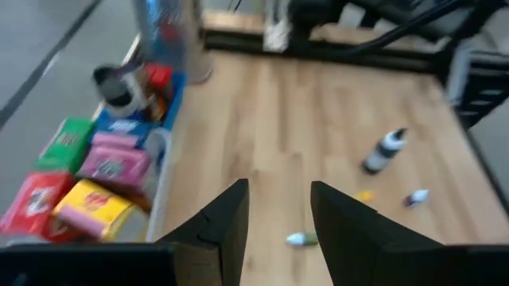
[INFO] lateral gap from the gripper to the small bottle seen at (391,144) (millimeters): 201 right
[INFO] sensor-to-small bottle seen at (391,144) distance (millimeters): 403
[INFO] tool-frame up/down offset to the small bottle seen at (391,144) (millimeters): 81 down
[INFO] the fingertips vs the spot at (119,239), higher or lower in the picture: higher
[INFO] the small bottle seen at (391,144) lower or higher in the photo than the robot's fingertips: higher
